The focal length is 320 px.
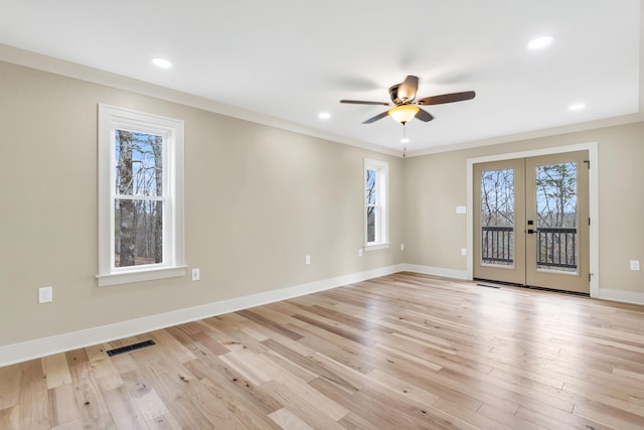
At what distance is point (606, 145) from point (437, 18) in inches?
153

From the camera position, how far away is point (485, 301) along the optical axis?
428 centimetres

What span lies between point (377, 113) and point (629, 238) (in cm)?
374

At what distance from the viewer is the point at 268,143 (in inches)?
168

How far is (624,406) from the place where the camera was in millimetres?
1936

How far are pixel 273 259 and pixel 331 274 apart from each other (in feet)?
3.91

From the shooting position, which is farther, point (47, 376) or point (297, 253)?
point (297, 253)

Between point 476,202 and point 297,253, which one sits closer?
point 297,253

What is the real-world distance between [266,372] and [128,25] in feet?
8.73

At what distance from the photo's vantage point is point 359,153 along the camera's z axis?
222 inches

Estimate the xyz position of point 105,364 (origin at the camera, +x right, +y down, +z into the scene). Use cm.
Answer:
(-170, 117, 251)

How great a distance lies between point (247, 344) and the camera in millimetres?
2871

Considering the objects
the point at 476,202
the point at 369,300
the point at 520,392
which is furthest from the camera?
the point at 476,202

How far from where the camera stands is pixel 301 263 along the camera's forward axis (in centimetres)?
468

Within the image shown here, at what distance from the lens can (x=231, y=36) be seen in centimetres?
238

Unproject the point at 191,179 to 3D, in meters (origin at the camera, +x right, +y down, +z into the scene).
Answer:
(-1.44, -0.39, 3.53)

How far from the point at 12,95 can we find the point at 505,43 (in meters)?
3.87

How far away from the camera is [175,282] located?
3416 mm

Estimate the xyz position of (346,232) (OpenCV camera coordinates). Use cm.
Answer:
(41, 29, 536)

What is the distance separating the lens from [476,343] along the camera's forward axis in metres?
2.88

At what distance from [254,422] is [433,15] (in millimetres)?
2744

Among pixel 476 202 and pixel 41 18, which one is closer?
pixel 41 18

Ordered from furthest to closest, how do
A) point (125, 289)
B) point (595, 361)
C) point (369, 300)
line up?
1. point (369, 300)
2. point (125, 289)
3. point (595, 361)
